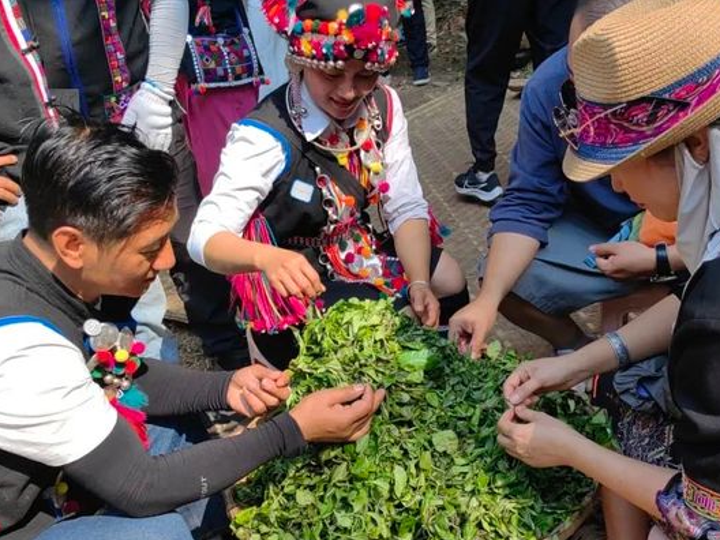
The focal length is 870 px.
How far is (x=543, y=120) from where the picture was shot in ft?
10.8

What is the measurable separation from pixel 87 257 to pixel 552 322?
194cm

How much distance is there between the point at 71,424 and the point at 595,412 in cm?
149

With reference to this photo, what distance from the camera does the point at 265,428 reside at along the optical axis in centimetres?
236

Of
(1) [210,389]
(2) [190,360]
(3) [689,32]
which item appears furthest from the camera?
(2) [190,360]

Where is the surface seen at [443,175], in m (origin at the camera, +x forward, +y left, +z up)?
(6.03, -0.58, 0.65)

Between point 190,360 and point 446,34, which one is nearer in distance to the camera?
point 190,360

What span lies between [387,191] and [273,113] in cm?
52

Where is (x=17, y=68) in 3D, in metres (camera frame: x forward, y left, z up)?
(2.89, 1.09, 0.64)

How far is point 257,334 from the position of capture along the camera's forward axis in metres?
3.13

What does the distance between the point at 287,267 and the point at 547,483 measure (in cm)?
101

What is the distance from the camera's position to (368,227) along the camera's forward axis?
132 inches

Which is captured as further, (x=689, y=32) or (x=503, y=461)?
(x=503, y=461)

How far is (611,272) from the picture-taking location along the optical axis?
3206mm

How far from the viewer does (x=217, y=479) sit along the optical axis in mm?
2311

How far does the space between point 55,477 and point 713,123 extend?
6.03ft

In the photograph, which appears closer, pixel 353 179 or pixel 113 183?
pixel 113 183

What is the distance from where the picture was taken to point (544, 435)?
2227mm

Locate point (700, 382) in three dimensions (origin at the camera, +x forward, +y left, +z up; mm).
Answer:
(1781, -713, -235)

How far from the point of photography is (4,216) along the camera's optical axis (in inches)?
116

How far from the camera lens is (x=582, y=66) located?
1.83 m

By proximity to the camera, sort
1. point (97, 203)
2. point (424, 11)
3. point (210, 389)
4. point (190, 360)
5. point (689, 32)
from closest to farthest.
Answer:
point (689, 32)
point (97, 203)
point (210, 389)
point (190, 360)
point (424, 11)

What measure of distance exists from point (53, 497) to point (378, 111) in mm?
1704
